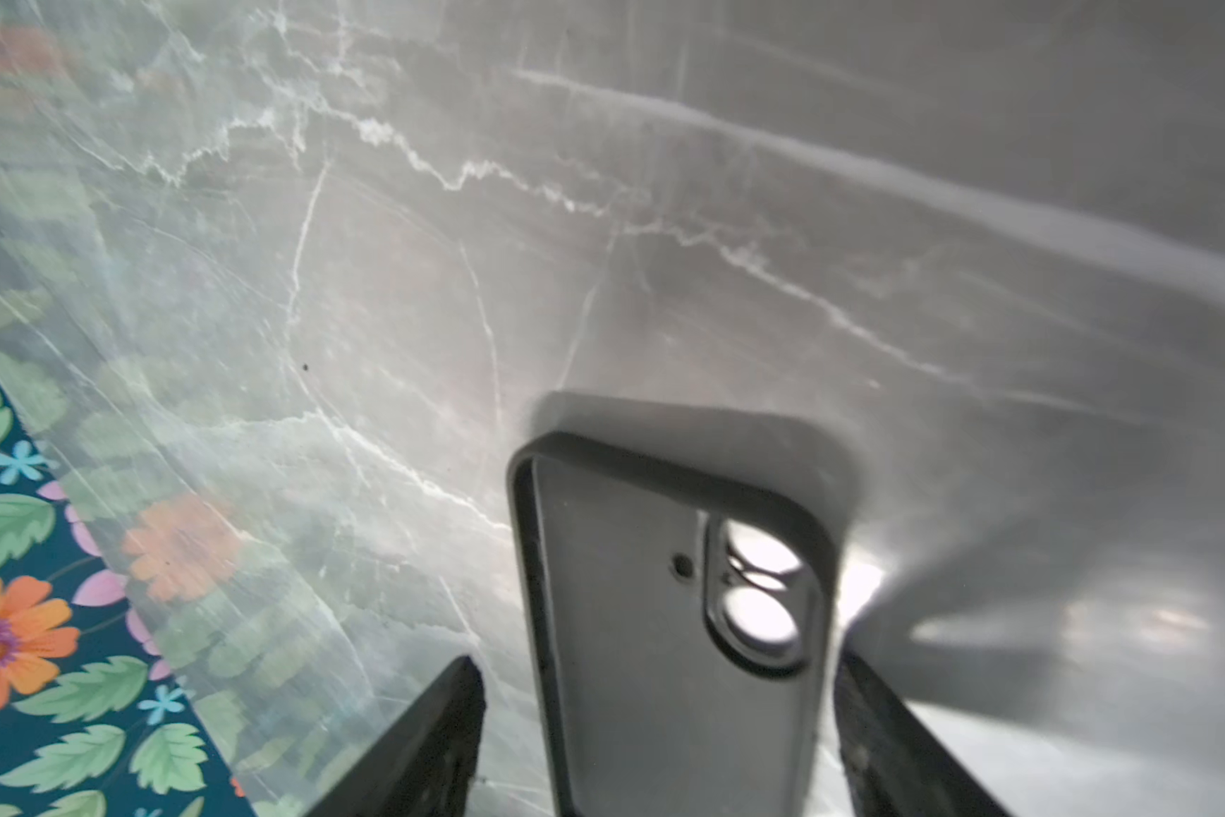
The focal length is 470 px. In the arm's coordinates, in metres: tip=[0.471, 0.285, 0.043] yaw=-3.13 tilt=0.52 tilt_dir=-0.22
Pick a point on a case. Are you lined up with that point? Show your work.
Case: at (676, 623)
Spot straight below the gripper: (686, 613)
Error right in the image ≈ -0.002 m
Error up in the image ≈ -0.004 m
Image right, in the arm's axes = (cos(yaw), sin(yaw)) = (cos(-3.13), sin(-3.13)) = (-1.000, -0.012)
Image up, in the arm's axes = (-sin(yaw), cos(yaw)) = (0.012, -1.000)
Move = error right × image right + error up × image up = -0.002 × (-1.000, -0.012) + (-0.004) × (0.012, -1.000) = (0.002, 0.004) m
Goal = tip + move = (0.471, 0.285) + (0.002, 0.004) = (0.473, 0.289) m
Distance to move = √(0.002² + 0.004²) = 0.004 m
Lined up (within 0.02 m)? 0.004 < 0.02, so yes
